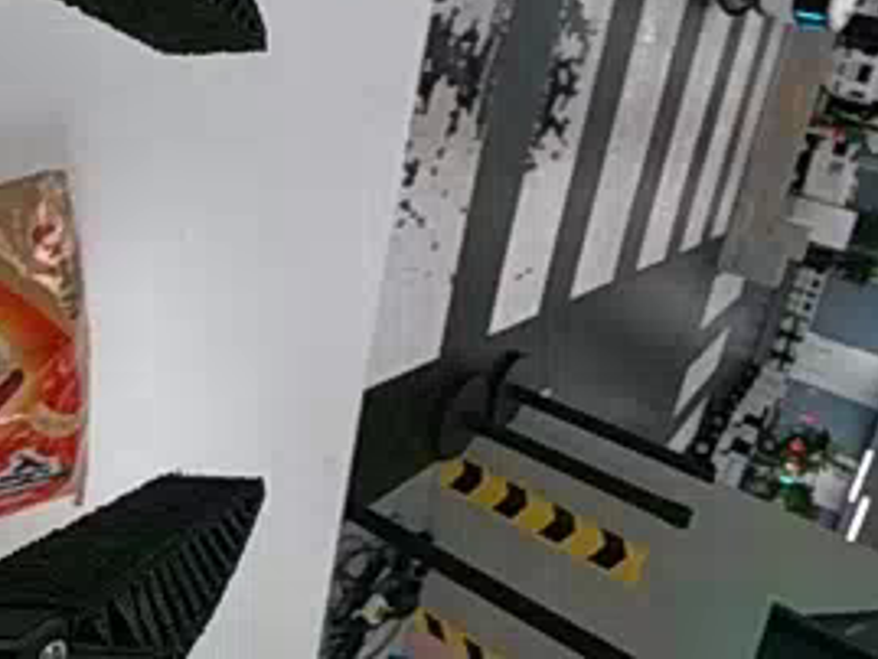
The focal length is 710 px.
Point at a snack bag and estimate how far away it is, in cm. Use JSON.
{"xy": [11, 432], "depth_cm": 29.4}
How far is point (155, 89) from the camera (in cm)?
37.1
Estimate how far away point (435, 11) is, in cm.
175.4
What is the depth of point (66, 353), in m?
0.30
